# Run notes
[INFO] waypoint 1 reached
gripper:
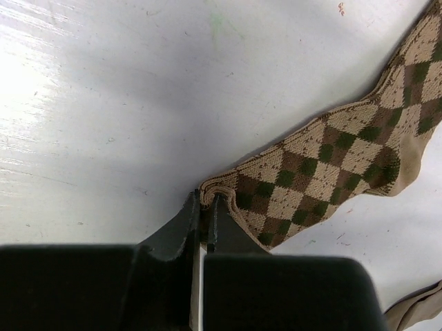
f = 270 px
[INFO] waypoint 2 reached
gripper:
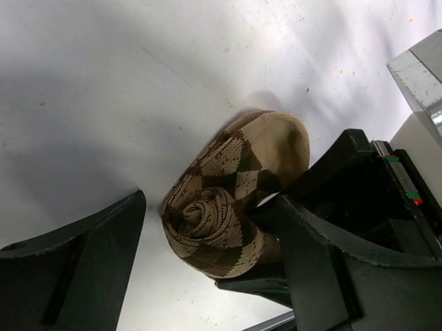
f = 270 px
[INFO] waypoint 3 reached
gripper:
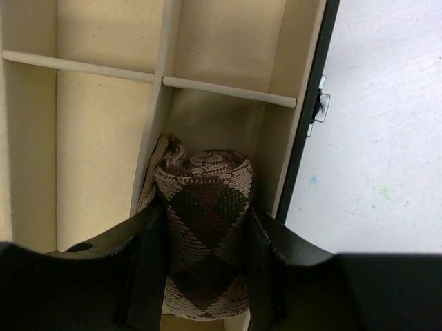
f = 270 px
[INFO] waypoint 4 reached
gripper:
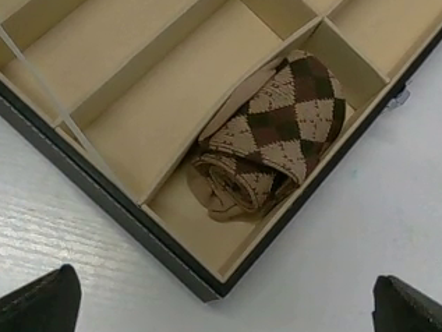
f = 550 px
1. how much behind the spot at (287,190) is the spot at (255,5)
59 mm
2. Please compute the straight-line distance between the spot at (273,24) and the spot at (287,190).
124 mm
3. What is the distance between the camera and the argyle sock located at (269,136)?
300 mm
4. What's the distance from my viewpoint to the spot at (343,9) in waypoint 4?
394 mm
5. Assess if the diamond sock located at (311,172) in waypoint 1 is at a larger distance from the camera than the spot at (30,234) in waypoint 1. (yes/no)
yes
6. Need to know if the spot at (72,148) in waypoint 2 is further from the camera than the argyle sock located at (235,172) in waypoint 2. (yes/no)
no
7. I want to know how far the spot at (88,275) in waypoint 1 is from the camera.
32 mm
